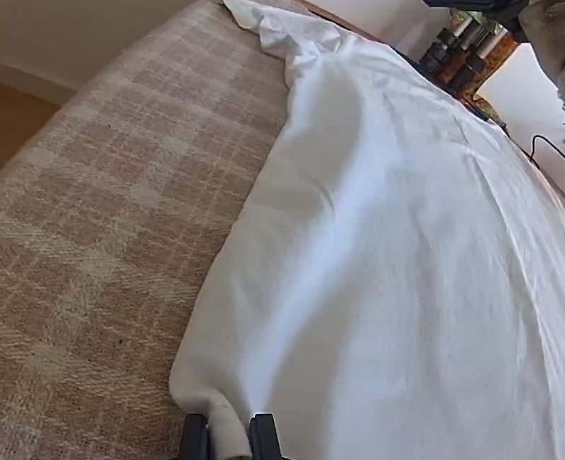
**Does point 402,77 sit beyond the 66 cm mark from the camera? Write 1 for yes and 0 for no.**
0

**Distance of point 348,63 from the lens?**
The depth of point 348,63 is 37.9 cm.

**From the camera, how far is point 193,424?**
The depth of point 193,424 is 10.1 cm.

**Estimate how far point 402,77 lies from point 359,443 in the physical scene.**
The direct distance between point 359,443 and point 402,77 works out to 40.3 cm.

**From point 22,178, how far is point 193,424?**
The estimated distance from point 193,424 to point 22,178 is 11.4 cm.

